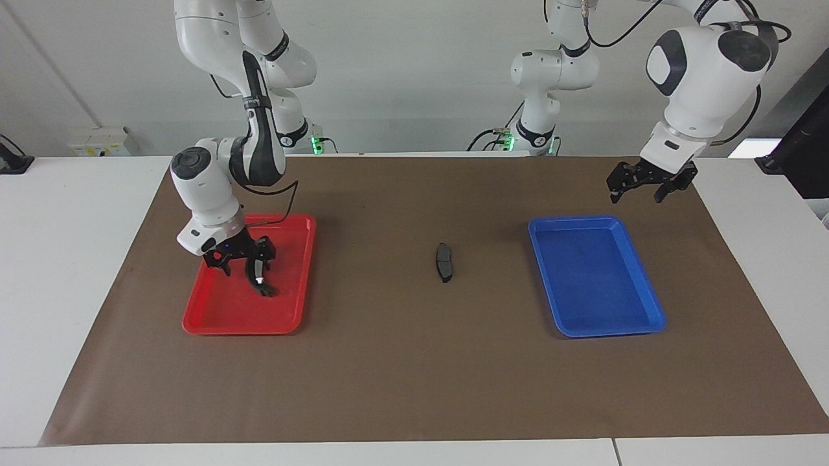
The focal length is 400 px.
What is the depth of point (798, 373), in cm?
88.4
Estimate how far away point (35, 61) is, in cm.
157.1
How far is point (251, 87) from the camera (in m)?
0.761
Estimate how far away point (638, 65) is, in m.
1.728
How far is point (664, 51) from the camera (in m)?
0.629
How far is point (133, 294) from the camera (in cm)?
95.3
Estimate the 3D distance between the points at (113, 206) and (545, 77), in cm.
126.3
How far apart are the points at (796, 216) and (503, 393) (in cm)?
104.3
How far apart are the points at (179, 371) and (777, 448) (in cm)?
123.9
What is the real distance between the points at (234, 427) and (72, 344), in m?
0.432
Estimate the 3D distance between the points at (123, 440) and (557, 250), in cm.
104.6
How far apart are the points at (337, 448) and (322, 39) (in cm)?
143.4
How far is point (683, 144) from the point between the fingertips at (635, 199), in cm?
20.9
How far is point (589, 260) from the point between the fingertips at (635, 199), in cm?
24.9
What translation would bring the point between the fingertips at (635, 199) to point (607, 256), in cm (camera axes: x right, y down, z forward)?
4.7, 13.1, 21.7
